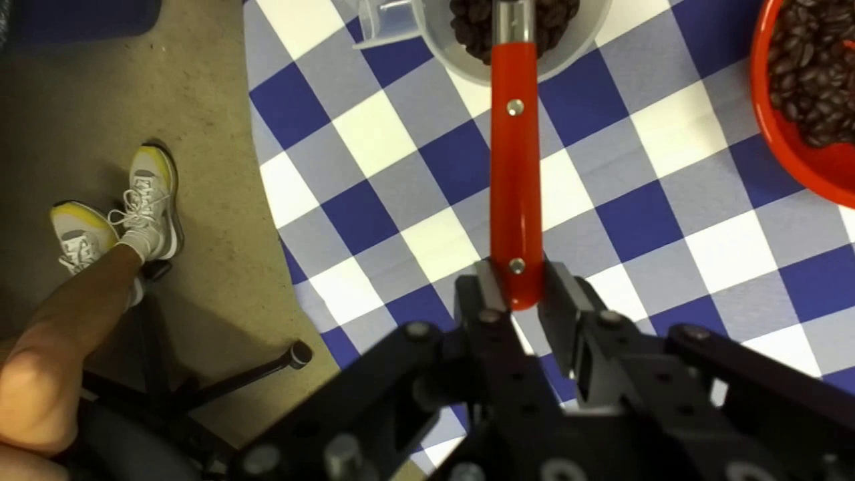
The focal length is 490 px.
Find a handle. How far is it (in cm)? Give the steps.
Position in the image: (515, 153)
Edges: (509, 43), (518, 309)
Size in the image = sqrt((518 - 509)**2 + (309 - 43)**2) = 266 px
Actual size ~ 8.9 cm
Distance = focal length * actual size / size in the image = 490 * 8.9 / 266 = 16.4 cm
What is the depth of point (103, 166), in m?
1.268
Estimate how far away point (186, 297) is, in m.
1.367
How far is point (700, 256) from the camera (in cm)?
31.3
